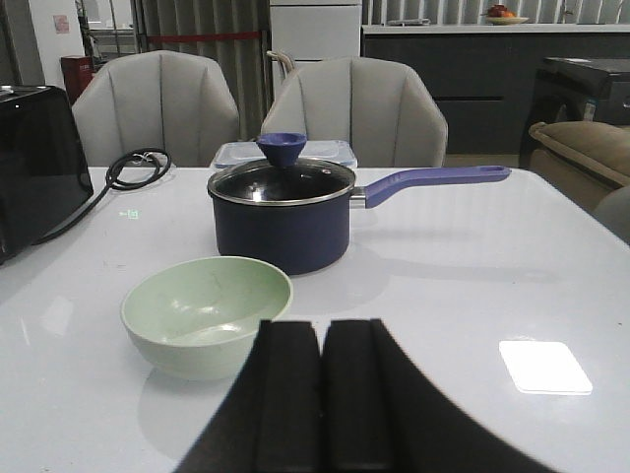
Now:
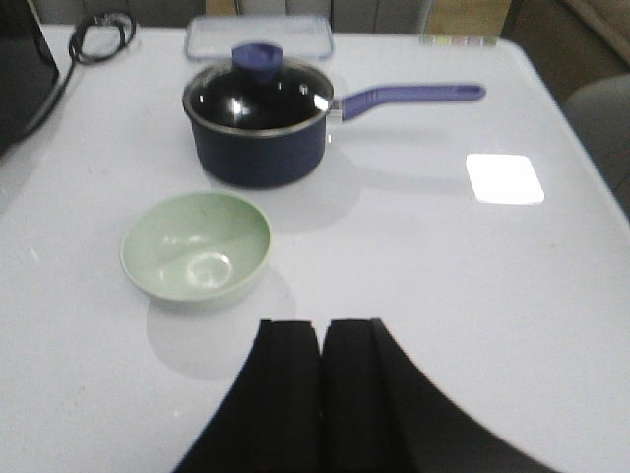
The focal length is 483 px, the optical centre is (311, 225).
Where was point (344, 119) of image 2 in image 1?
[367, 206]
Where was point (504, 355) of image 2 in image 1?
[591, 432]
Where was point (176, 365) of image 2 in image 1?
[170, 442]
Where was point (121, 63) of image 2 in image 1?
[153, 189]
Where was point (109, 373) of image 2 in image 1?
[85, 451]
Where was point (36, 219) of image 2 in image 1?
[40, 303]
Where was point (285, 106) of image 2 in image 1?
[308, 185]
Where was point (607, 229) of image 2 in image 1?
out of view
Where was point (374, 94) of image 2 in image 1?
[396, 177]
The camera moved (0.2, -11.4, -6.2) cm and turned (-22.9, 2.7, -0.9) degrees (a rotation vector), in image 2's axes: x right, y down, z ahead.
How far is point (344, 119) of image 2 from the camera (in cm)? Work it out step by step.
Match in image 1: (367, 206)
Lens distortion: small
With the camera's turn undone = (367, 206) rotated by (22.9, -2.7, 0.9) degrees = (350, 0)
Disparity in y = 0 - 119 = -119 px
Pixels from centre = 0 - 225 = -225 px
Depth = (focal length · move down - pixels from centre · move ahead) / disparity = (483 · (-11.4) - (-225) · (-6.2)) / (-119) = (-5506.2 - 1395) / (-119) = -6901.2 / (-119) = 58.0 cm
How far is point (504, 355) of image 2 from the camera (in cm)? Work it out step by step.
Match in image 1: (591, 432)
Lens distortion: small
With the camera's turn undone = (591, 432) rotated by (22.9, -2.7, 0.9) degrees = (539, 229)
Disparity in y = 229 - 355 = -126 px
Pixels from centre = 229 - 225 = 4 px
Depth = (focal length · move down - pixels from centre · move ahead) / disparity = (483 · (-11.4) - 4 · (-6.2)) / (-126) = (-5506.2 - (-24.8)) / (-126) = -5481.4 / (-126) = 43.5 cm
